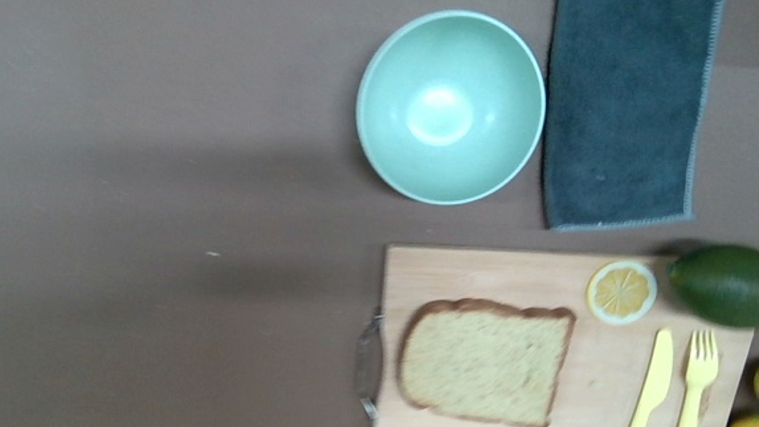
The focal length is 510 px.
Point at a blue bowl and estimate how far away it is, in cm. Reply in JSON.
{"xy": [451, 105], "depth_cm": 40.7}
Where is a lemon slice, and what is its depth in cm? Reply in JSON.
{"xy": [621, 288], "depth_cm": 44.3}
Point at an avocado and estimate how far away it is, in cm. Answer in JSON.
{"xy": [715, 277], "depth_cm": 38.5}
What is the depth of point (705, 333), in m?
0.45
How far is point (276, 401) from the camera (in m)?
0.50
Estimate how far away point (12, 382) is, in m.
0.50
